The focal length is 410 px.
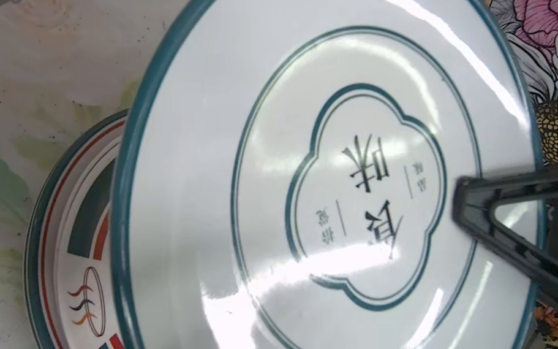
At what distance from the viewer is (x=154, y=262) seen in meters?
0.11

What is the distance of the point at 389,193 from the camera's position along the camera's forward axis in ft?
0.54

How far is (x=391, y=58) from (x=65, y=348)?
0.645 feet

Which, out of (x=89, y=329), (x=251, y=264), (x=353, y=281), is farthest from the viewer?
(x=89, y=329)

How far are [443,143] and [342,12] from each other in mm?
69

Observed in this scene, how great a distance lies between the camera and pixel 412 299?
0.562ft

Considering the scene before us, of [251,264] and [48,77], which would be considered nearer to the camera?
[251,264]

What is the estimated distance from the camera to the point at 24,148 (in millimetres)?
243

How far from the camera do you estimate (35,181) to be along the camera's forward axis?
0.24 meters

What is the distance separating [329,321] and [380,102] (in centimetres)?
7.8

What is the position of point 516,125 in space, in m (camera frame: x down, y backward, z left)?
(-0.021, -0.194, -0.106)

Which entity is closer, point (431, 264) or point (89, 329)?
point (431, 264)

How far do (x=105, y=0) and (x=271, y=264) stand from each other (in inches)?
10.53

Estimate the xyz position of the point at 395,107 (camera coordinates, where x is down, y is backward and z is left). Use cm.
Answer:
(-2.5, -16.5, -4.5)

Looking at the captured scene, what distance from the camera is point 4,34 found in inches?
9.89

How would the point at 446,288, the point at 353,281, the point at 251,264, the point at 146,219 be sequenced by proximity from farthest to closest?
the point at 446,288 → the point at 353,281 → the point at 251,264 → the point at 146,219

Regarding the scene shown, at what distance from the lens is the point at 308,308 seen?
0.479 feet

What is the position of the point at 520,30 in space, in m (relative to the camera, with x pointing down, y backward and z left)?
(-0.205, -0.644, -0.360)

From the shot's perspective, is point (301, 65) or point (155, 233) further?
point (301, 65)

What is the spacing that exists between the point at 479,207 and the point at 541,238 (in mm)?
38

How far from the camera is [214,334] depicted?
12.5 centimetres

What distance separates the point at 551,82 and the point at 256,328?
660 mm

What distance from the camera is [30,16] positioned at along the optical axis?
10.46 inches
